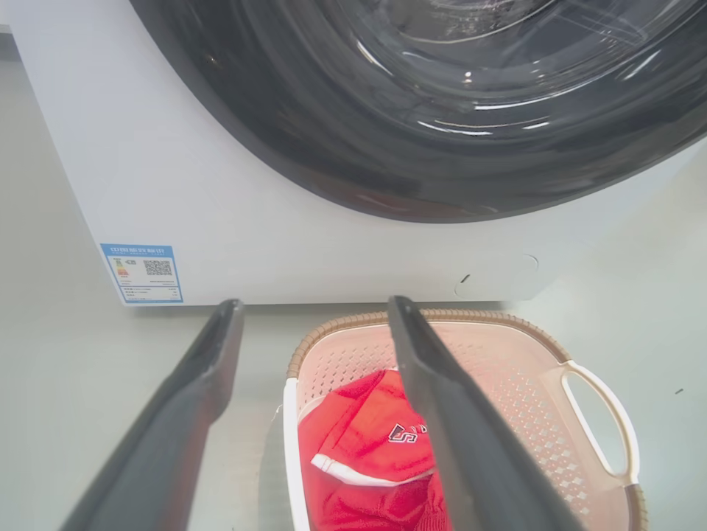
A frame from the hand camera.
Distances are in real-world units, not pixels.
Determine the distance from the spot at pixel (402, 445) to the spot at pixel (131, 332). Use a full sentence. The estimated distance from the spot at pixel (131, 332) to the spot at pixel (402, 445) is 35.5 centimetres.
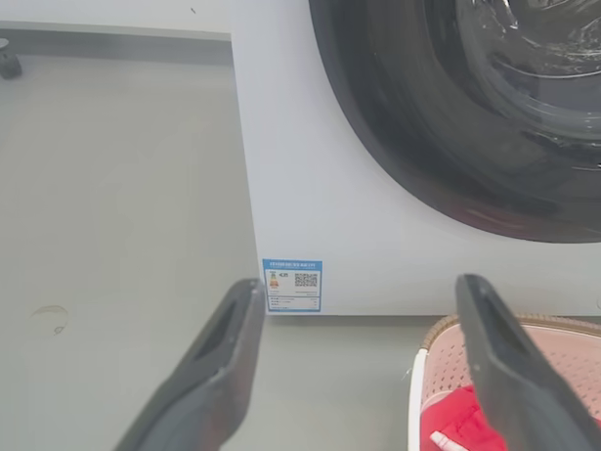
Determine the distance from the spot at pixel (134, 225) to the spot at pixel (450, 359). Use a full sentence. The estimated distance from the spot at pixel (450, 359) to the spot at pixel (134, 225) is 54.1 centimetres.
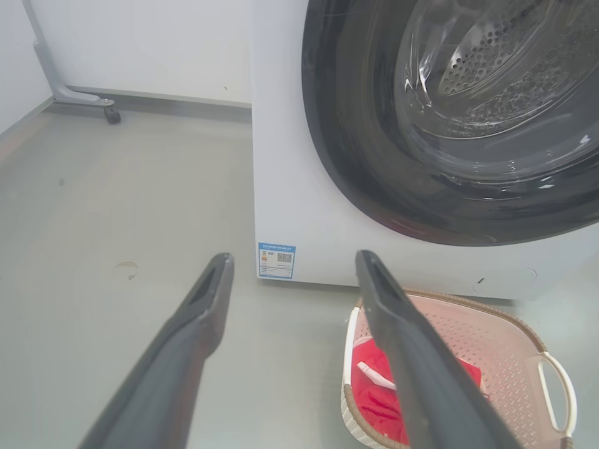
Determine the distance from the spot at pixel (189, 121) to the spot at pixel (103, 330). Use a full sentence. The estimated distance from the spot at pixel (103, 330) to the spot at pixel (189, 121) is 80.4 centimetres.
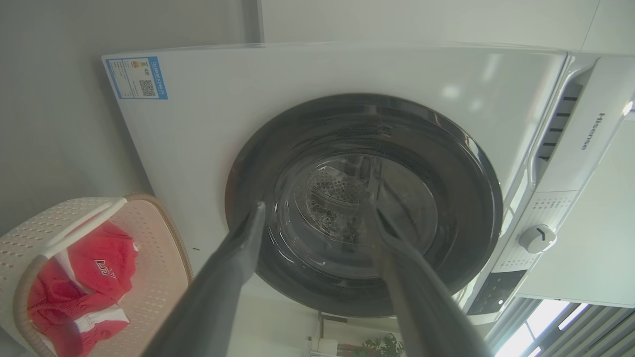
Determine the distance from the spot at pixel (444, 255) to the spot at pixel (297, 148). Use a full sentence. The estimated distance from the spot at pixel (297, 148) to the spot at pixel (444, 255) is 32.3 centimetres.
